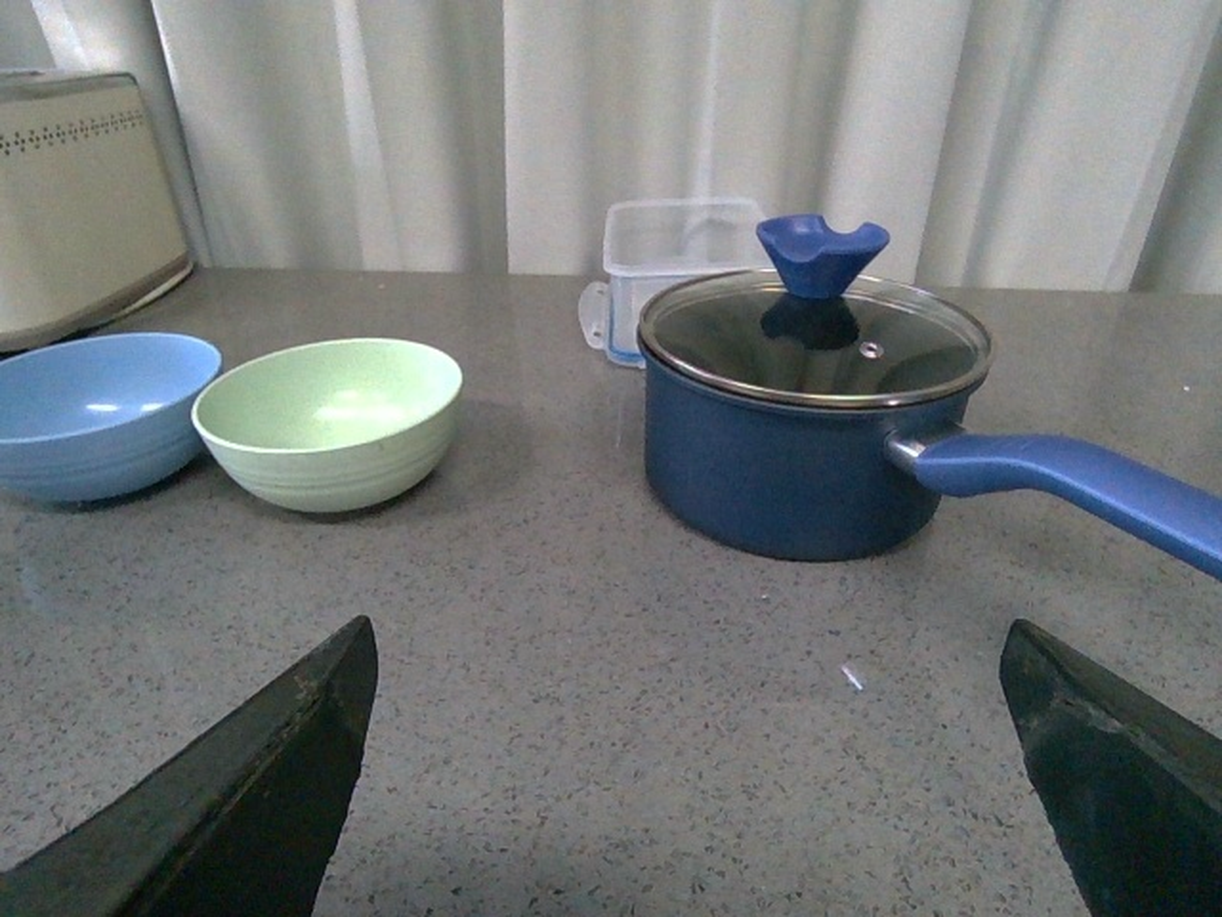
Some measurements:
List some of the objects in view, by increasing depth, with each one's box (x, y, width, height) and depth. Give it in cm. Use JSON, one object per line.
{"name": "blue pot with lid", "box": [638, 214, 584, 365], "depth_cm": 30.8}
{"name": "blue bowl", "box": [0, 332, 221, 170], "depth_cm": 45.3}
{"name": "green bowl", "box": [191, 338, 271, 174], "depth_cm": 45.4}
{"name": "beige toaster", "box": [0, 71, 193, 281], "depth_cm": 60.6}
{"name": "white curtain", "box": [0, 0, 1222, 292], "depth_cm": 66.1}
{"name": "clear plastic container", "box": [579, 197, 192, 170], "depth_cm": 72.3}

